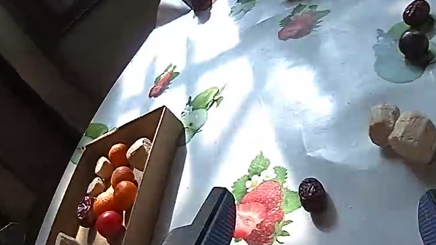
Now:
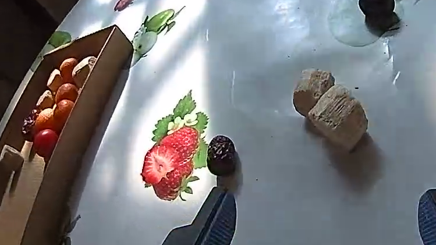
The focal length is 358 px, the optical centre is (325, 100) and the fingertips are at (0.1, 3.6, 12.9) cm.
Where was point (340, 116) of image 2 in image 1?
[418, 133]
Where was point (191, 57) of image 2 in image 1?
[251, 123]
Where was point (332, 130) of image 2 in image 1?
[413, 146]
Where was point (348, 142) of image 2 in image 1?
[426, 156]
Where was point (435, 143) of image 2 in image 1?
out of view
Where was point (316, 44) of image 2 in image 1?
[370, 88]
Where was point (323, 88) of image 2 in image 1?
[394, 117]
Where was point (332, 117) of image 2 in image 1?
[412, 134]
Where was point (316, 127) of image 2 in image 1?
[395, 150]
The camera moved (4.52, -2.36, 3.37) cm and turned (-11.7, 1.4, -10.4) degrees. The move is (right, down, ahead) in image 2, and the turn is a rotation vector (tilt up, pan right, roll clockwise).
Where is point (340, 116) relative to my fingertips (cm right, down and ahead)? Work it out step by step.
Same point in image 1: (418, 133)
Lens distortion: small
With the camera's turn undone = (418, 133) rotated by (11.7, -1.4, 10.4) degrees = (408, 75)
Shift in x = 408 − 340 = 68 px
Pixels from centre = 408 − 325 = 83 px
Depth = (focal length × move right − pixels from centre × move ahead) / shift = (358 × 4.52 − 83 × 3.37) / 68 = (1618.16 − 279.71) / 68 = 1338.45 / 68 = 19.7 cm
Right of the camera = (x − centre x) × depth / focal length = (340 − 325) × 19.7 / 358 = 0.8 cm
Down from the camera = (y − centre y) × depth / focal length = (116 − 100) × 19.7 / 358 = 0.9 cm
Offset = (right, down, depth) − fingertips = (0.8, 0.9, 19.7) − (0.1, 3.6, 12.9) = (0.7, -2.7, 6.8) cm
Would closing now pinch that exact spot? no
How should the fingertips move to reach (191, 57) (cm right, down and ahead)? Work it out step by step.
Same point in image 1: (251, 123)
Lens distortion: too large to triangulate
Depth ≈ 31.6 cm
Right of the camera ≈ -12.5 cm
Down from the camera ≈ -4.0 cm
Offset = (right, down, depth) − fingertips = (-12.5, -4.0, 31.6) − (0.1, 3.6, 12.9) = (-12.6, -7.6, 18.7) cm
Would closing now pinch that exact spot? no
